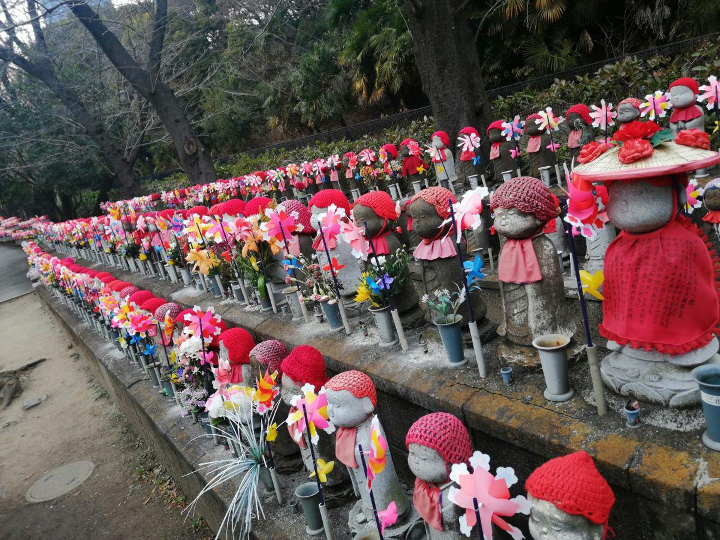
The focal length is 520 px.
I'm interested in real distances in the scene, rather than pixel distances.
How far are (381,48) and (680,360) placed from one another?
14137 mm

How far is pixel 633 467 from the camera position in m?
1.79

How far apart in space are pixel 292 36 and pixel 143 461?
65.9 ft

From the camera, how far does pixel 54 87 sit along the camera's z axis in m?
14.8

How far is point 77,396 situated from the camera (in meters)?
8.21

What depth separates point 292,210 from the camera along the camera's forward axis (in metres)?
4.81

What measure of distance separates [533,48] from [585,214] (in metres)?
11.5

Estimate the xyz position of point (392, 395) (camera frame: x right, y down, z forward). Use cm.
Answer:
(19, 74, 307)

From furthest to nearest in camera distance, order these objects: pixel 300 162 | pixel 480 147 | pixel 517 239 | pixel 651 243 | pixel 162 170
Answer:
pixel 162 170
pixel 300 162
pixel 480 147
pixel 517 239
pixel 651 243

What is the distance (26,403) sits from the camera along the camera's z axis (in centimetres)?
835

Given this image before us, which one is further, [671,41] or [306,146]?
[306,146]

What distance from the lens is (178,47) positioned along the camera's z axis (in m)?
15.8

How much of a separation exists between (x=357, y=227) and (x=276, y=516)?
180 centimetres

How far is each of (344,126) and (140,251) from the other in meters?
12.7

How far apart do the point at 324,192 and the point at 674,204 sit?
10.2ft

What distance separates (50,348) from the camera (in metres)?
11.2

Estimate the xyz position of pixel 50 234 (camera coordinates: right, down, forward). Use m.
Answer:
(-11.26, -1.30, 18.94)

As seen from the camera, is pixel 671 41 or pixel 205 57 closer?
pixel 671 41

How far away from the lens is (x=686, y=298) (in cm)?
192

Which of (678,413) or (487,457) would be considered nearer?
(487,457)

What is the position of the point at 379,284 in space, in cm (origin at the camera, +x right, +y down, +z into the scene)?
(12, 9, 328)

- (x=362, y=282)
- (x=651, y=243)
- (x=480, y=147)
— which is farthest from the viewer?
(x=480, y=147)

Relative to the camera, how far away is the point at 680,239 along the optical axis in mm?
1908
